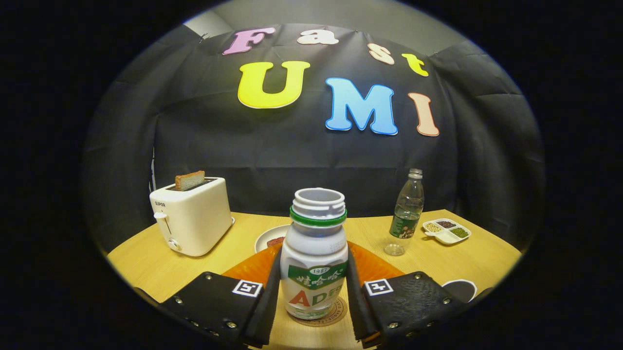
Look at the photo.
**Question:** Find the distance between the point at (x=316, y=291) and the camera. (Unit: centimetres) Digits only.
**Answer:** 9.7

**Question:** Tell me by how much the white divided dish @ (x=446, y=231) is farther from the camera than the orange mat @ (x=375, y=264). (Unit: centimetres) Digits only.
**Answer:** 26.0

**Question:** Between the white plate @ (x=266, y=236) and the white toaster @ (x=192, y=218), which is further from where the shot was taken?
**Answer:** white plate

**Question:** Please report the distance between the lens and the point at (x=350, y=231). (Unit: centimetres) Digits only.
**Answer:** 41.5

**Question:** Can you tell how far the point at (x=313, y=242) is from the camera, in centimetres? Digits only.
**Answer:** 9.7

**Question:** Note to self: check how much farther the point at (x=298, y=112) is from the camera than the point at (x=364, y=228). (Unit: centimetres) Digits only.
**Answer:** 9.4

